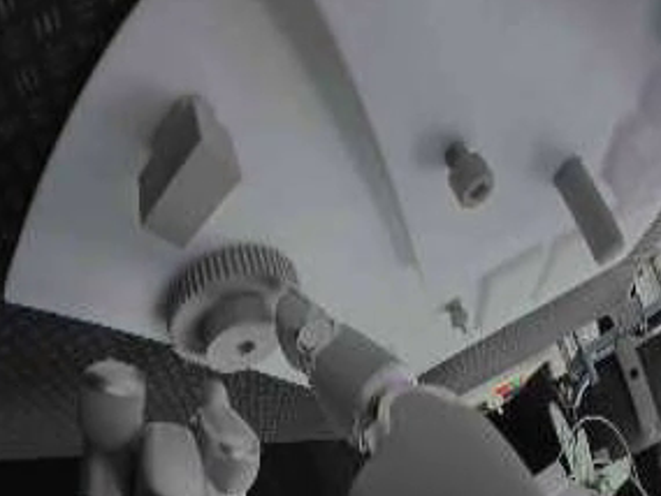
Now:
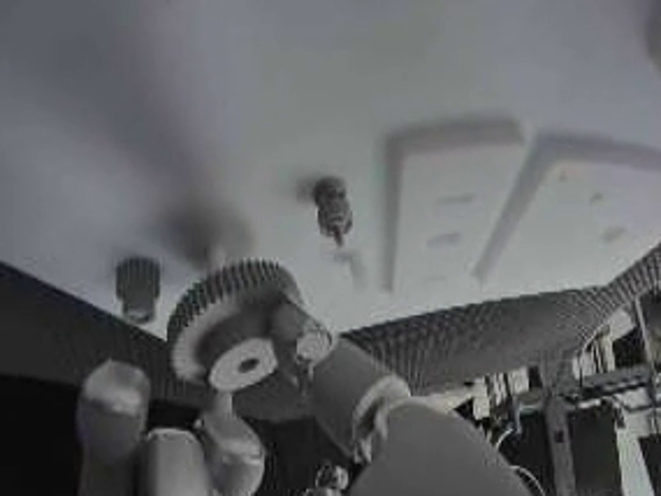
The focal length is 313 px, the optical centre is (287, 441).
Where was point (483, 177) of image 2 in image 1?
[529, 272]
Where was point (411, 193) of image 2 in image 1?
[494, 293]
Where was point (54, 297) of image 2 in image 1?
[289, 389]
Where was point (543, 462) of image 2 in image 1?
[624, 403]
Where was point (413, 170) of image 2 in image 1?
[496, 286]
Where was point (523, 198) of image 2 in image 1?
[551, 266]
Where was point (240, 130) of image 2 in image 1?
[422, 298]
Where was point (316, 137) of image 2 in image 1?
[452, 289]
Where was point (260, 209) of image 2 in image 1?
[421, 321]
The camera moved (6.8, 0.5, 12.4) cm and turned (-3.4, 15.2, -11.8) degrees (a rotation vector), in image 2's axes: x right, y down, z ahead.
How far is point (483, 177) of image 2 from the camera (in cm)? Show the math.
Match in image 1: (529, 272)
Lens distortion: too large to triangulate
Depth by eye: about 9.3 cm
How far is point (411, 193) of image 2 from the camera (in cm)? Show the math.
Match in image 1: (494, 293)
Lens distortion: too large to triangulate
Depth by eye: about 10.4 cm
